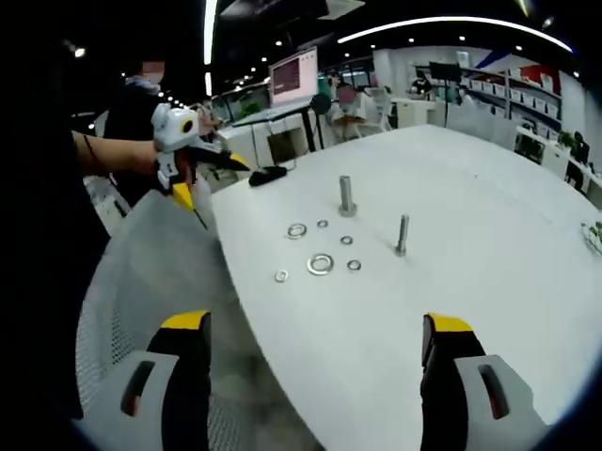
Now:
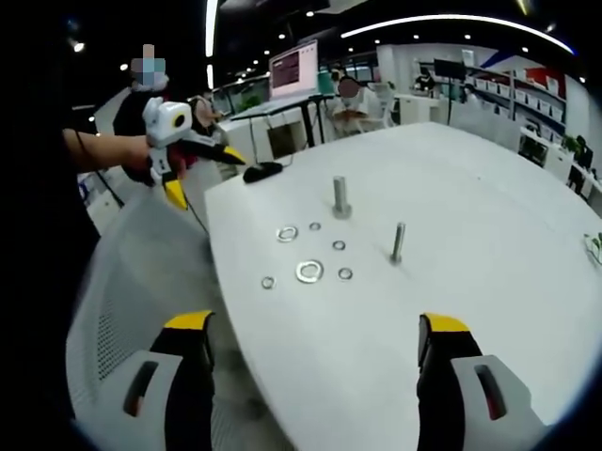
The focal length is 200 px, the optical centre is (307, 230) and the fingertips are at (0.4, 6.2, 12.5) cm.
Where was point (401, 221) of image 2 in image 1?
[404, 213]
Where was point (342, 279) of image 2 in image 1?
[351, 270]
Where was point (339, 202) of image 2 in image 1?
[345, 200]
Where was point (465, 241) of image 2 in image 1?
[466, 233]
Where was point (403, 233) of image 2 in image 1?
[407, 225]
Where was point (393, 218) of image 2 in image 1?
[397, 213]
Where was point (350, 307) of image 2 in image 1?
[359, 297]
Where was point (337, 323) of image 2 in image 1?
[348, 312]
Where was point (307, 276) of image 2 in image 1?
[317, 269]
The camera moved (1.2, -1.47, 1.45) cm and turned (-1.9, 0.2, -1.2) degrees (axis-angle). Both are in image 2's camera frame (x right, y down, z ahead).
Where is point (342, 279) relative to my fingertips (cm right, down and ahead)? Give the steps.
In image 1: (351, 270)
Lens distortion: small
Corrected for the turn = (351, 270) rotated by (1.9, -0.2, 1.2) degrees = (349, 264)
Parallax in y = 264 − 279 = -15 px
Pixels from centre = 264 − 230 = 34 px
Depth = (focal length × move down − pixels from centre × move ahead) ÷ parallax = (200 × (-1.47) − 34 × 1.45) ÷ (-15) = (-294 − 49.3) ÷ (-15) = -343.3 ÷ (-15) = 22.9 cm
Right of the camera ≈ 4.1 cm
Down from the camera ≈ 5.9 cm
Offset = (right, down, depth) − fingertips = (4.1, 5.9, 22.9) − (0.4, 6.2, 12.5) = (3.7, -0.3, 10.4) cm
Between the fingers? no
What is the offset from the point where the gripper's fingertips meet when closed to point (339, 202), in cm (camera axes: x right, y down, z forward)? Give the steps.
In image 1: (345, 200)
Lens distortion: small
Corrected for the turn = (345, 200) rotated by (1.9, -0.2, 1.2) degrees = (345, 194)
Parallax in y = 194 − 202 = -8 px, too small to triangulate
Depth ≈ 30.7 cm
Right of the camera = (x − centre x) × depth ÷ focal length = (339 − 307) × 30.7 ÷ 200 = 4.9 cm
Down from the camera = (y − centre y) × depth ÷ focal length = (202 − 230) × 30.7 ÷ 200 = -4.3 cm
Offset = (right, down, depth) − fingertips = (4.9, -4.3, 30.7) − (0.4, 6.2, 12.5) = (4.5, -10.5, 18.2) cm
Between the fingers? no
